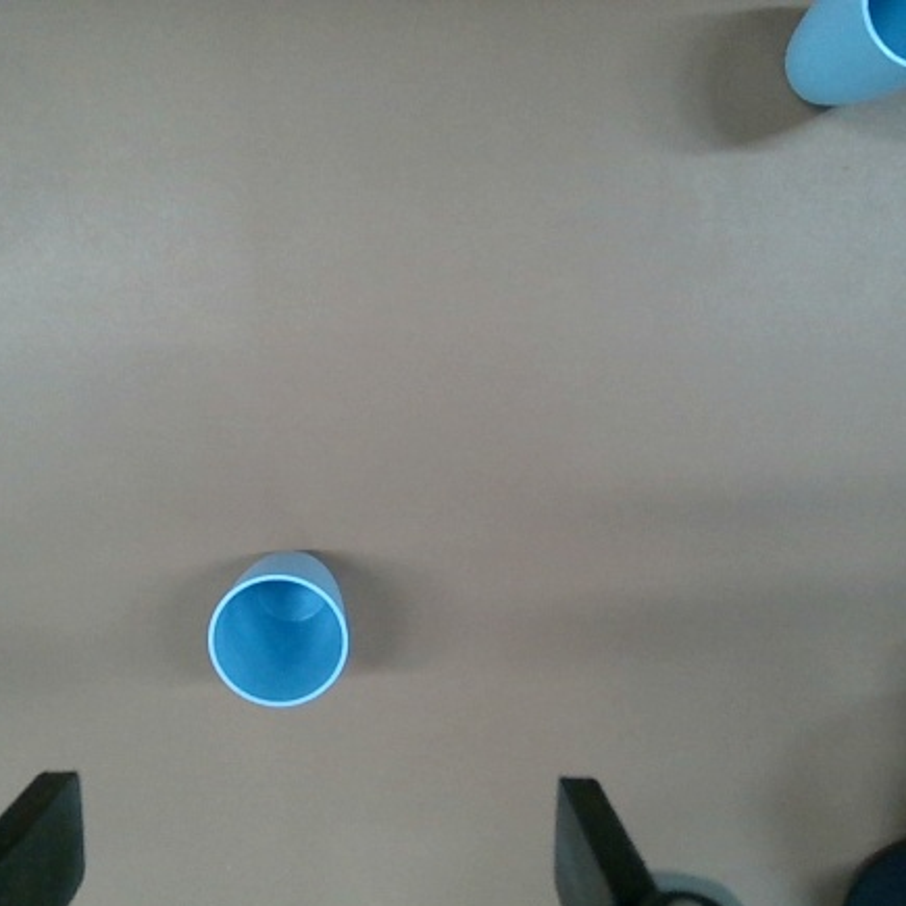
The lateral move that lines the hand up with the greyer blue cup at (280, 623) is 5 cm left.
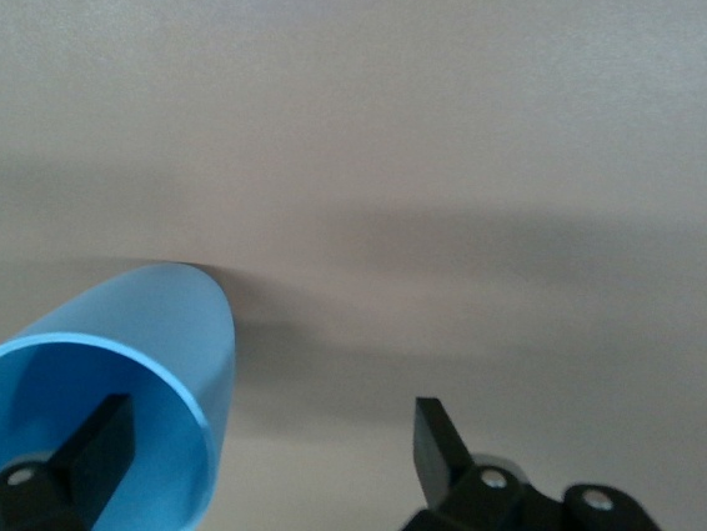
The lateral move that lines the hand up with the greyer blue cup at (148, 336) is 4 cm left.
